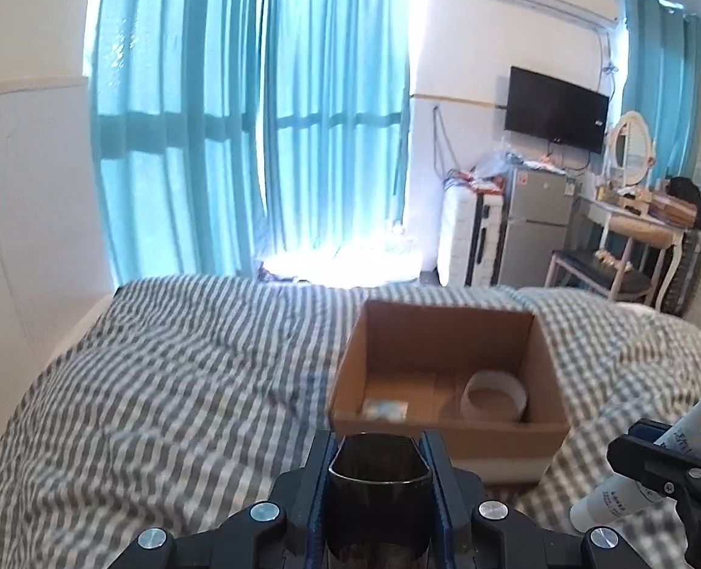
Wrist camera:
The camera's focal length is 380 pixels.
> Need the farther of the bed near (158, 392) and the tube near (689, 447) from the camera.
bed
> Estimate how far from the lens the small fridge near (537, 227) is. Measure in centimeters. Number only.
195.4
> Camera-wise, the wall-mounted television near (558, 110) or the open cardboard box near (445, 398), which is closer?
open cardboard box
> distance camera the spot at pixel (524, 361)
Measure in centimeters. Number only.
43.6
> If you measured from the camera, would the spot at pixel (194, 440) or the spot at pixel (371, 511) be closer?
spot at pixel (371, 511)
